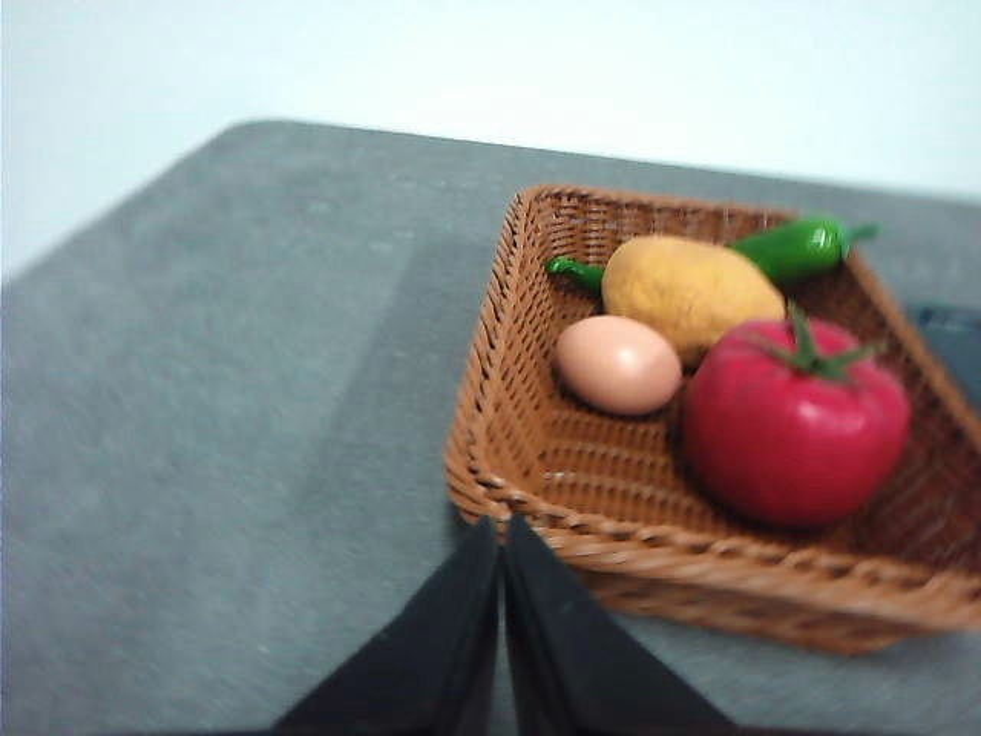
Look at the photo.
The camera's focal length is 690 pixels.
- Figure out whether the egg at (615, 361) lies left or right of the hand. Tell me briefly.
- Right, as far as I can tell.
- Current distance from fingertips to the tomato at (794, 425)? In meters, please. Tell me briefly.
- The fingertips are 0.155 m from the tomato at (794, 425).
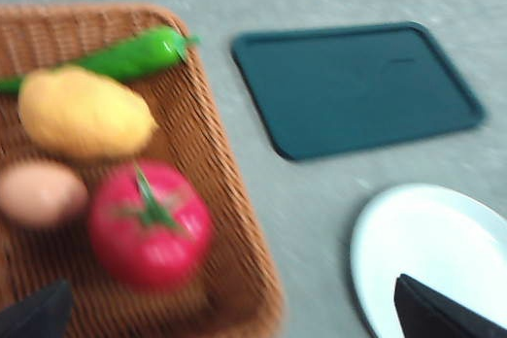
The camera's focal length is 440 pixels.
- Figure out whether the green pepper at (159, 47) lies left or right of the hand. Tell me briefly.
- Left, as far as I can tell.
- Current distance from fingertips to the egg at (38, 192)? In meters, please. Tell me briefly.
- The fingertips are 0.217 m from the egg at (38, 192).
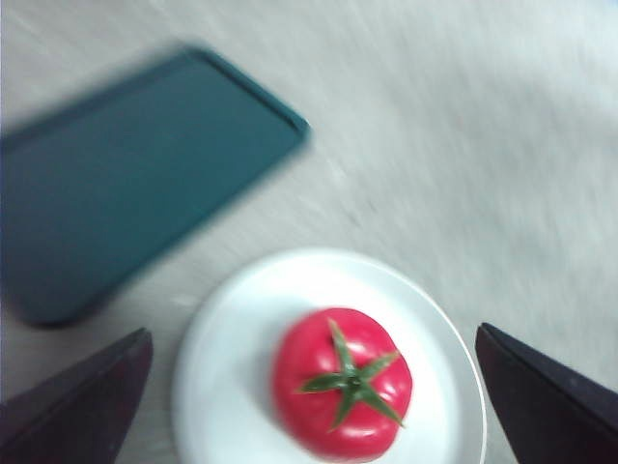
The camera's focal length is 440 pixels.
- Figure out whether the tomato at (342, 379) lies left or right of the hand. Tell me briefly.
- Right, as far as I can tell.
